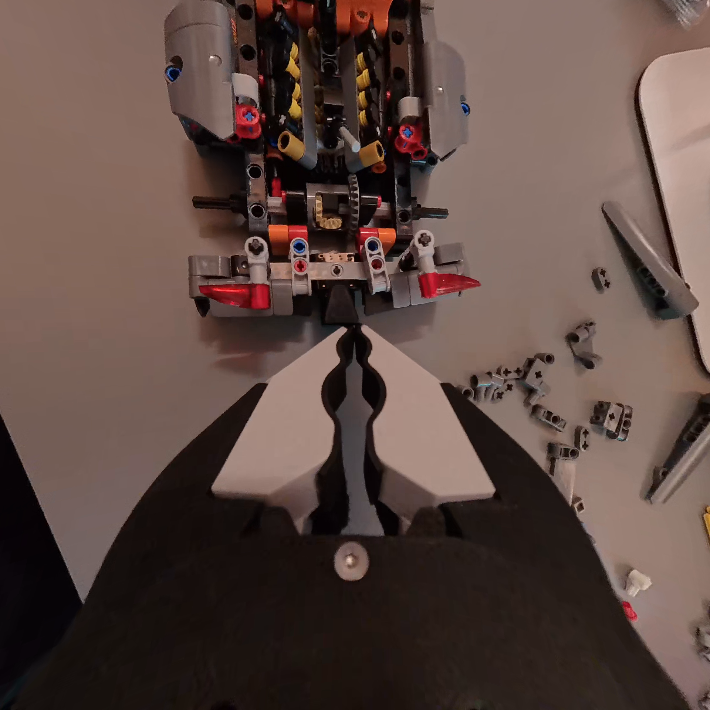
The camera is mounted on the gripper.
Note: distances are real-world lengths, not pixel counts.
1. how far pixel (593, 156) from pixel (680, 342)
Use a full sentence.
The distance from pixel (593, 156) to pixel (680, 342) is 139 millimeters.
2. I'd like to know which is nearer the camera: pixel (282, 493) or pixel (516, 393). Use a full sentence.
Checking pixel (282, 493) against pixel (516, 393), the one with less depth is pixel (282, 493).
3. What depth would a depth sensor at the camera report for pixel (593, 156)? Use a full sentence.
Pixel (593, 156) sits 190 millimeters from the camera.
